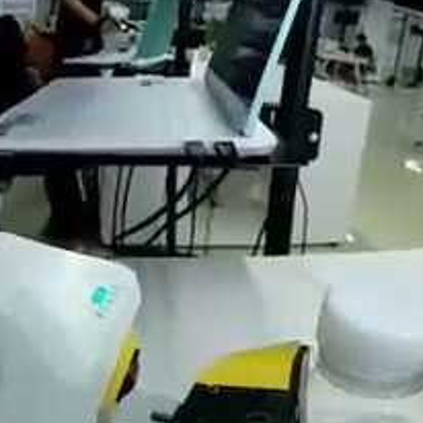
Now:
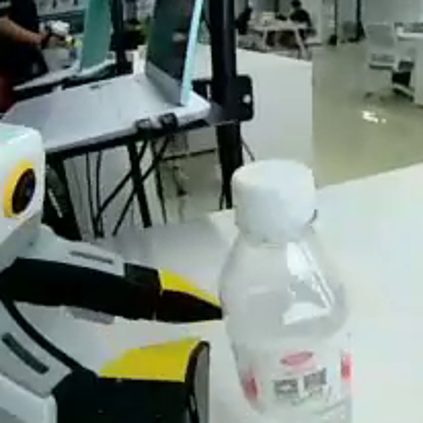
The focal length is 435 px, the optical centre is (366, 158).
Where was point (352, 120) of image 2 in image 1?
[397, 166]
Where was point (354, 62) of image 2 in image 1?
[408, 108]
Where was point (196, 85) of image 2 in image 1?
[262, 111]
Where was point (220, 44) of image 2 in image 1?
[297, 73]
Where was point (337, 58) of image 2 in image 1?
[393, 100]
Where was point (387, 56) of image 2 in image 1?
out of view
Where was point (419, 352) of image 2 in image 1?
out of view
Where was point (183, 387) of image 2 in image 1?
on the gripper
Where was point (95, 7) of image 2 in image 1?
out of view
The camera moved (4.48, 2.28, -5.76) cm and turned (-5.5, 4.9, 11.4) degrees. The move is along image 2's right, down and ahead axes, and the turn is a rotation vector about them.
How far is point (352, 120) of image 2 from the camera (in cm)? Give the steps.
In image 1: (397, 166)
Lens distortion: small
With the camera's turn undone = (397, 166) rotated by (5.5, -4.9, -11.4) degrees = (357, 122)
Disparity in x = 357 - 352 = 5 px, too small to triangulate
Depth: about 387.4 cm
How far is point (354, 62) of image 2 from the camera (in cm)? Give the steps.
In image 1: (408, 108)
Lens distortion: small
With the camera's turn undone = (408, 108) rotated by (5.5, -4.9, -11.4) degrees = (356, 62)
Disparity in x = 356 - 354 = 2 px, too small to triangulate
Depth: about 485.5 cm
